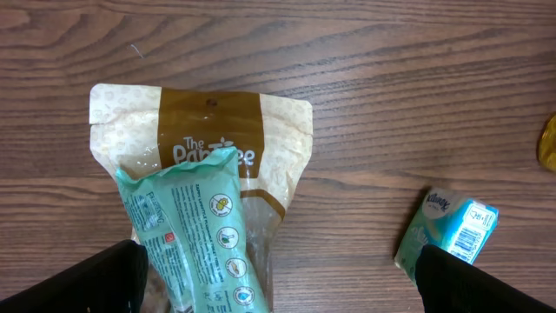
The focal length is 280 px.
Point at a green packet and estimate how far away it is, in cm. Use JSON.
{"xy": [182, 203], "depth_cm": 15.8}
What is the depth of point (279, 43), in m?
0.220
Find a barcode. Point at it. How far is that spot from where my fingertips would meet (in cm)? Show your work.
Where the fingertips would meet: at (276, 257), depth ≈ 9.5 cm
Barcode: at (466, 246), depth ≈ 19.1 cm
Ahead = object depth - fingertip depth = 19.1 - 9.5 = 9.6 cm
Right of the fingertips ≈ 12.9 cm
Down from the fingertips ≈ 2.7 cm
Distance = √(ahead² + right² + down²) = √(9.6² + 12.9² + 2.7²) = 16.3 cm
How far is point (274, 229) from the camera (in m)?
0.209
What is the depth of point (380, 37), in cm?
22.6
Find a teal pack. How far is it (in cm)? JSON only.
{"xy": [454, 221], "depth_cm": 19.4}
